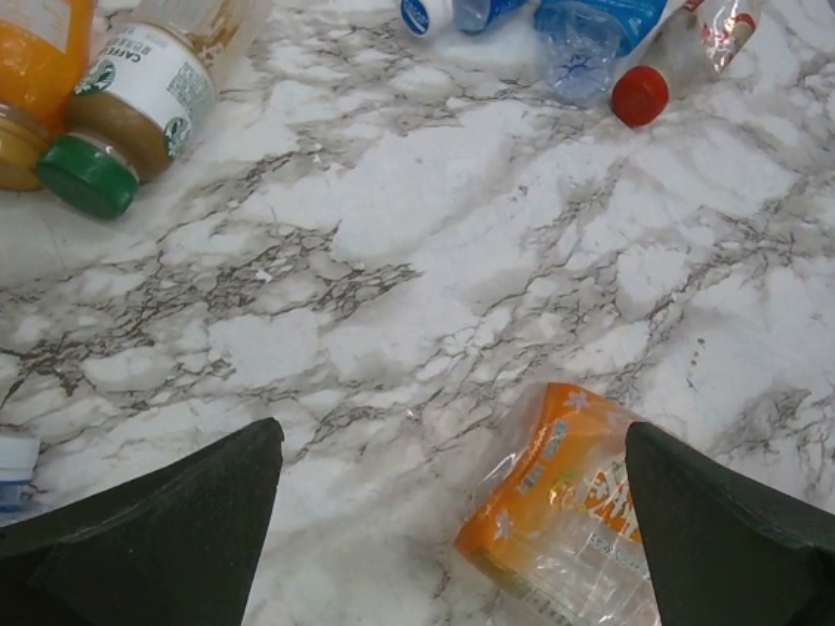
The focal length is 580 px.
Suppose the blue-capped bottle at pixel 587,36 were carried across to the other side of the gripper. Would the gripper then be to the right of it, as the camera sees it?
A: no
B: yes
B
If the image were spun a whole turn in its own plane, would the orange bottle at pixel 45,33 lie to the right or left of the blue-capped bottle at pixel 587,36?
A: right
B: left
B
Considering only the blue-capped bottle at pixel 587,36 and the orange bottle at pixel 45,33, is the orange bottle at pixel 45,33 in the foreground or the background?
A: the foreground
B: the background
A
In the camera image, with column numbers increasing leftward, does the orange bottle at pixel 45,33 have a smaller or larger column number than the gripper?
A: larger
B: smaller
A
